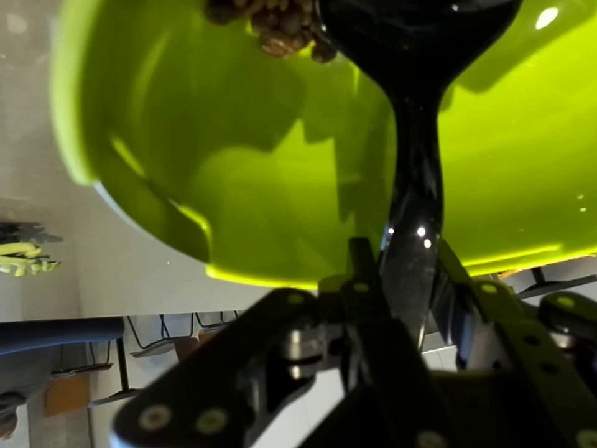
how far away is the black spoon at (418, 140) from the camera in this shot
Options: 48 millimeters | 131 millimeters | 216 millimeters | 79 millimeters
131 millimeters
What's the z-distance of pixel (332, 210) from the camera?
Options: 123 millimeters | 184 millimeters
184 millimeters
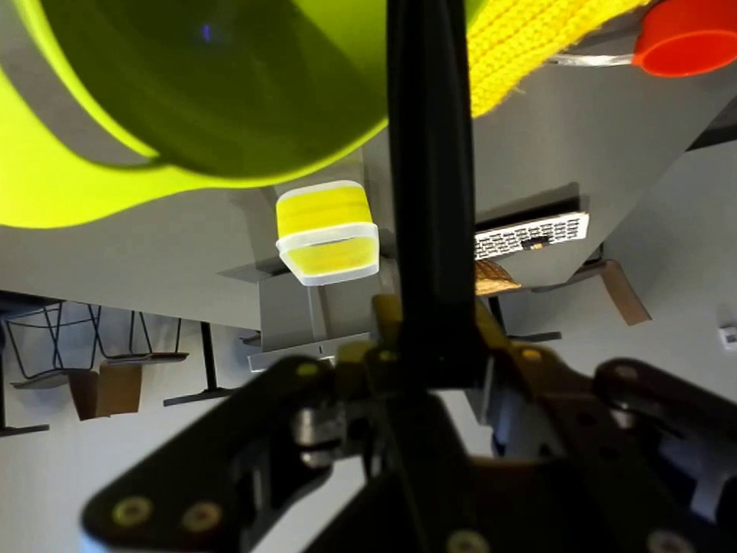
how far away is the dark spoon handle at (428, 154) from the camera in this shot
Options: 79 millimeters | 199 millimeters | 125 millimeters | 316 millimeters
125 millimeters
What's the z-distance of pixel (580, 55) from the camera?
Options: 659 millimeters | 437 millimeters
437 millimeters
